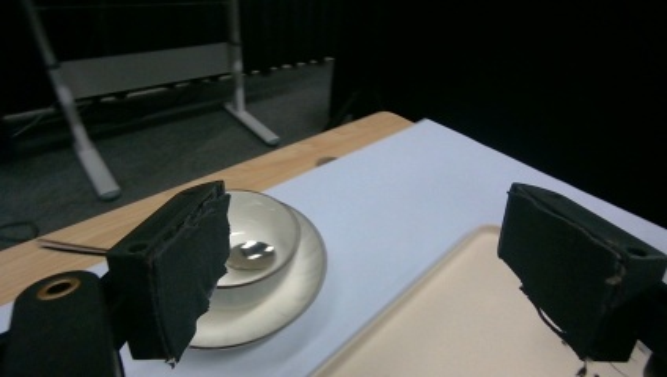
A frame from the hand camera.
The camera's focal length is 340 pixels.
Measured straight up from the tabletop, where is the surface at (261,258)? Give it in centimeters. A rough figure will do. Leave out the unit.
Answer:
3
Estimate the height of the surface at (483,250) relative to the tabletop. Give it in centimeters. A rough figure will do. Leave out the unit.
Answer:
0
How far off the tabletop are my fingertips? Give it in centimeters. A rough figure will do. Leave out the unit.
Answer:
21
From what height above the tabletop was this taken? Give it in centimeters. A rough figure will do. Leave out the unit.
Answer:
28
